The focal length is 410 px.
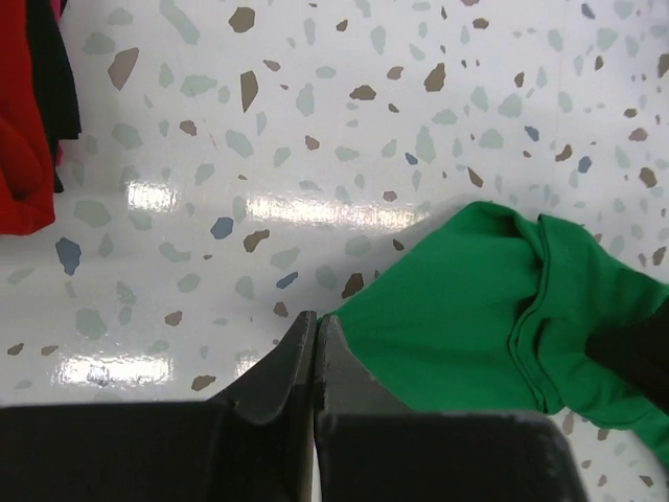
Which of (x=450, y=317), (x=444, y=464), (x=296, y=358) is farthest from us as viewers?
(x=450, y=317)

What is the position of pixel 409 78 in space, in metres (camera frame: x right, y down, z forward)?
(0.049, -0.127, 0.293)

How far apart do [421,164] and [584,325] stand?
17.7 cm

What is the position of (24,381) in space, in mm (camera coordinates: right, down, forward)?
(-182, 73, 232)

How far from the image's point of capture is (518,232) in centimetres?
30.6

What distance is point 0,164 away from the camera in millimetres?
143

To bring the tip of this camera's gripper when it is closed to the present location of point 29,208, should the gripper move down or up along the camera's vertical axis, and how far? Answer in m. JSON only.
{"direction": "up", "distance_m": 0.042}

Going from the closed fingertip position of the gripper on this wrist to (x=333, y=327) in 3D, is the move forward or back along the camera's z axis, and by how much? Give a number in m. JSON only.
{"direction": "back", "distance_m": 0.024}

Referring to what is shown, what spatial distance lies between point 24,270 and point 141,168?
87 mm

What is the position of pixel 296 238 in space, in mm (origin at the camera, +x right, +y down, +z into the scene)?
(-30, -10, 273)

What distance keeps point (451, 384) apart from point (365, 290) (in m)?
0.100

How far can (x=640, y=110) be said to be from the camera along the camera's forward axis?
35.2cm

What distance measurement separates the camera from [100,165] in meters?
0.241

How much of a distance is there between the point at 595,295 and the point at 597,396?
3.19 inches

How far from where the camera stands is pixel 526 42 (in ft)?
1.047

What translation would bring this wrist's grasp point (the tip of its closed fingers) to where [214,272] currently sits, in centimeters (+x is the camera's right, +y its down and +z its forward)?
(-7.2, -1.3, 11.1)

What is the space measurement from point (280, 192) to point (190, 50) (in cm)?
10.4

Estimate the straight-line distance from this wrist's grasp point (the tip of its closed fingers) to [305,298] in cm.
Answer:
12.8

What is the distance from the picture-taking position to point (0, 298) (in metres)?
0.228

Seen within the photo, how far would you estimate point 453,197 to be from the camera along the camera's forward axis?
0.304 metres

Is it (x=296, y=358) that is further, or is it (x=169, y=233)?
(x=169, y=233)

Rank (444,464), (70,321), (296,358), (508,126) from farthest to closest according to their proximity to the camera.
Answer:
(508,126)
(70,321)
(296,358)
(444,464)

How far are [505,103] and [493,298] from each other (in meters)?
0.152

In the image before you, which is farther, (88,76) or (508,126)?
(508,126)

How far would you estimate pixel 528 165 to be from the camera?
1.055 ft

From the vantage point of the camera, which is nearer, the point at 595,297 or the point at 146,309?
the point at 146,309

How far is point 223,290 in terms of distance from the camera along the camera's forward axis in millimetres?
261
